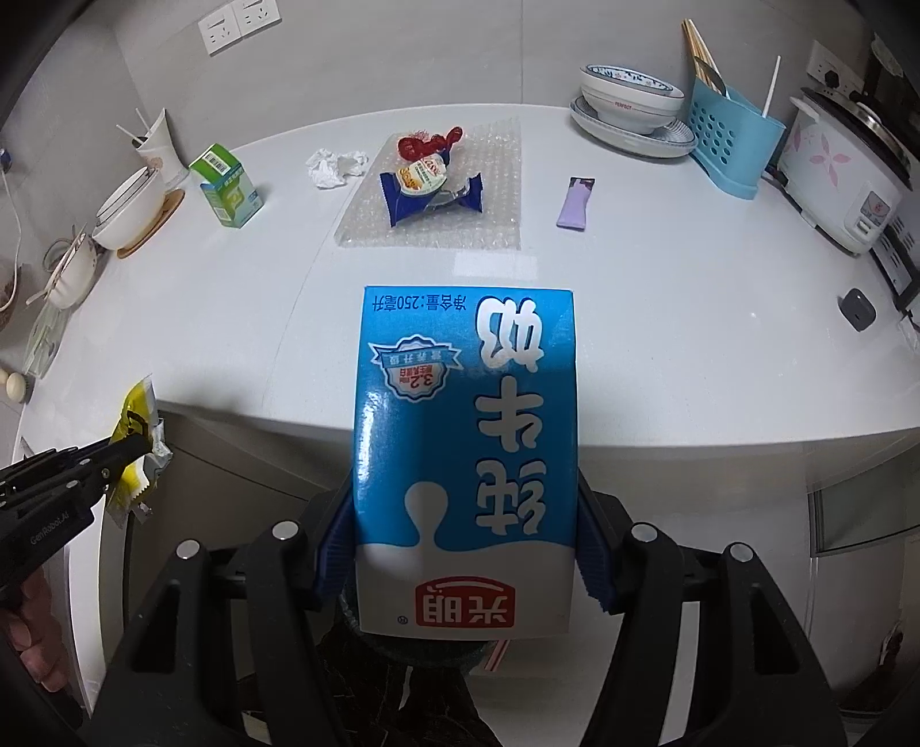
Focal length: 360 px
In this image, is the blue milk carton narrower than 30mm?
Answer: No
